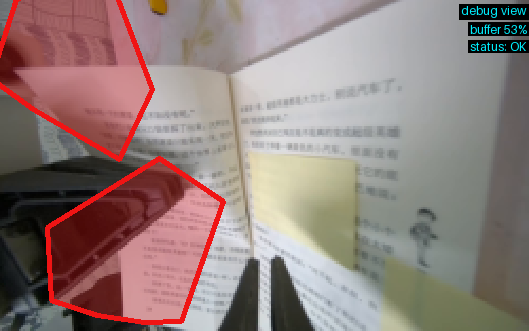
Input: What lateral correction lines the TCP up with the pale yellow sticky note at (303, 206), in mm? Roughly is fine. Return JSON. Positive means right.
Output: {"right_mm": 23}
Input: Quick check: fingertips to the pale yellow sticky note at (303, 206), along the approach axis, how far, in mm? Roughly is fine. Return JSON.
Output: {"value_mm": 22}
